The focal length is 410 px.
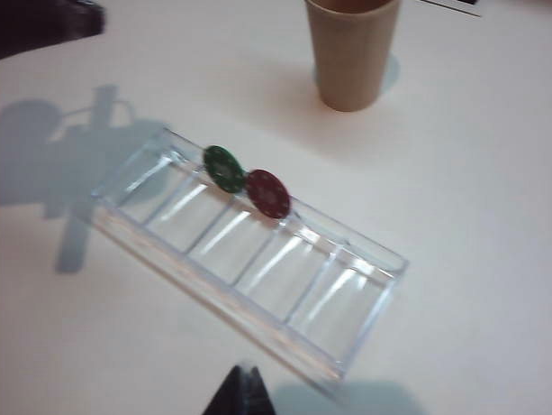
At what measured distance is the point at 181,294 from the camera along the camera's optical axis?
26.9 centimetres

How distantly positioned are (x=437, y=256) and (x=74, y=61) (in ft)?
1.29

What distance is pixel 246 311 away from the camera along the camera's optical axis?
0.843 ft

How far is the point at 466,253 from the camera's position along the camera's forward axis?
263mm

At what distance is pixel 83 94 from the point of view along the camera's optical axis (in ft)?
1.29

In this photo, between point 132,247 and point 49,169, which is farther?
point 49,169

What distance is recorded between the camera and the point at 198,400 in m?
0.23

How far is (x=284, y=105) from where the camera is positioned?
1.173 ft

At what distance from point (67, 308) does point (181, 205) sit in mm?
101

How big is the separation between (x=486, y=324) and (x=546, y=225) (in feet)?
0.28

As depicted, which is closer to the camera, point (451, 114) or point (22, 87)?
point (451, 114)

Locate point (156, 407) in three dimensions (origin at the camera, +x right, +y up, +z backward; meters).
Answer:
(-0.067, -0.112, -0.233)

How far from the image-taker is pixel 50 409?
0.24 meters

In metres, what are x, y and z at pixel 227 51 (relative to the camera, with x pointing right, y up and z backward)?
(-0.048, 0.154, -0.407)

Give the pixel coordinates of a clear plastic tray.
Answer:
(260, 281)

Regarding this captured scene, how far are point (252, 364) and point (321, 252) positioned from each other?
3.29 inches

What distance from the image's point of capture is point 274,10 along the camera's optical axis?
43.9 centimetres

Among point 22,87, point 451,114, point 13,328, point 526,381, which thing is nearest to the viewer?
point 526,381

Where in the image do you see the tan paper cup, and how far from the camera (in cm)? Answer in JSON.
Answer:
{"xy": [352, 47], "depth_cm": 28.0}
